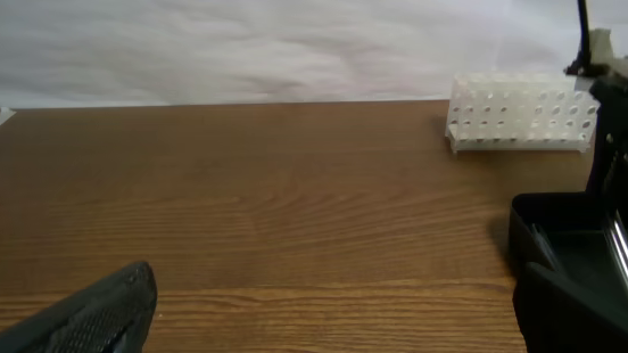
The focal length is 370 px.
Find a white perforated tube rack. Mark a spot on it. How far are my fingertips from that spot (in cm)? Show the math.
Where the fingertips would meet: at (333, 285), depth ≈ 9.7 cm
White perforated tube rack: at (522, 115), depth ≈ 46.2 cm
Ahead = object depth - fingertip depth = 46.2 - 9.7 = 36.5 cm
Right of the fingertips ≈ 23.8 cm
Down from the fingertips ≈ -7.8 cm
Distance = √(ahead² + right² + down²) = √(36.5² + 23.8² + (-7.8)²) = 44.3 cm
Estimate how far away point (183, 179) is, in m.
0.445
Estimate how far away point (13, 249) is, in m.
0.348
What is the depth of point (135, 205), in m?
0.403
